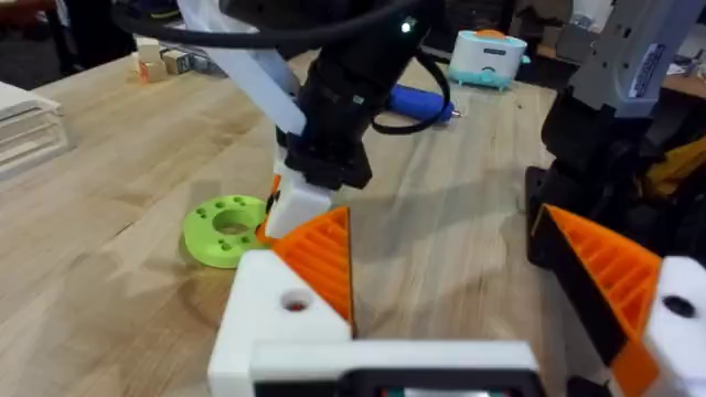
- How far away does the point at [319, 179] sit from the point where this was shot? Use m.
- Its depth is about 0.282 m.
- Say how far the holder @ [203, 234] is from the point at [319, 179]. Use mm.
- I'd say 145 mm.
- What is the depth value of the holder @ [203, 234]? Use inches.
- Close to 14.3 in.
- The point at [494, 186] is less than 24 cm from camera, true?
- no
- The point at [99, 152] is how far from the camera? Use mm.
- Estimated at 476 mm.
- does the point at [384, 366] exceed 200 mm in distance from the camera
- no
